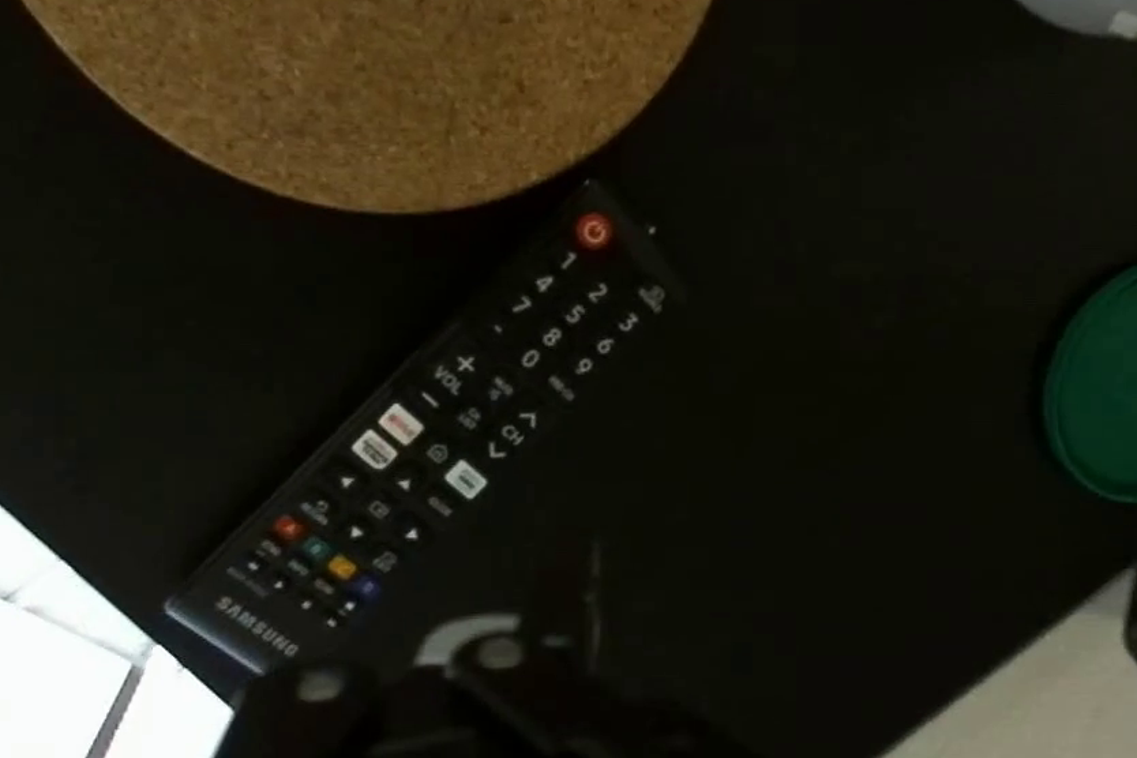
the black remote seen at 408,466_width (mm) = 42
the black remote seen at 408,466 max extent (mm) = 167
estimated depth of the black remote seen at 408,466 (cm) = 27.8
